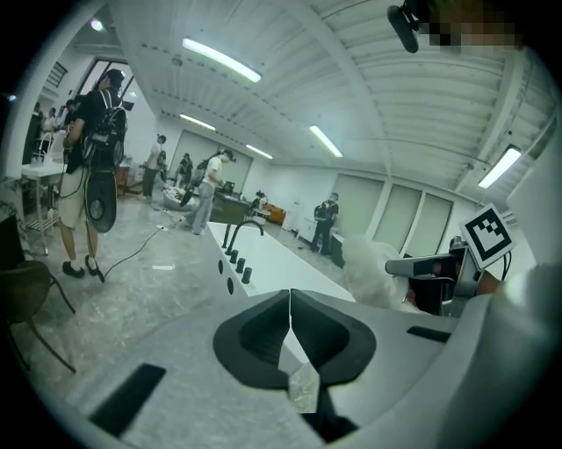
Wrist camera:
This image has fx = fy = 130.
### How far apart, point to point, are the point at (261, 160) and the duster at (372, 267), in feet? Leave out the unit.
19.9

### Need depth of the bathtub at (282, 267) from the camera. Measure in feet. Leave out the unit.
3.3

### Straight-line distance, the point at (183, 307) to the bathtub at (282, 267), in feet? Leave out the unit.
2.9

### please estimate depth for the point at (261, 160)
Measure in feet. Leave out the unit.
17.6

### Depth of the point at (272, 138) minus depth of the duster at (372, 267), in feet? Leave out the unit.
12.1

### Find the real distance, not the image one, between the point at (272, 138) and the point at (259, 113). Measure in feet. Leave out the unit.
4.1

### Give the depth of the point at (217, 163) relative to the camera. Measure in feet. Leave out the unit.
6.2

